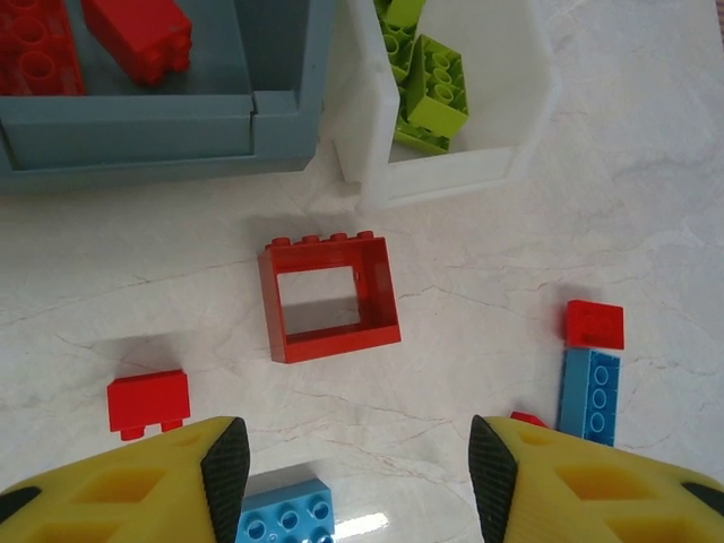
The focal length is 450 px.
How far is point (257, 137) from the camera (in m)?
0.197
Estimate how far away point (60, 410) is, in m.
0.199
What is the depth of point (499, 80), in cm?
27.3
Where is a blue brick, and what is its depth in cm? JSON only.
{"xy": [589, 395], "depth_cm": 30.4}
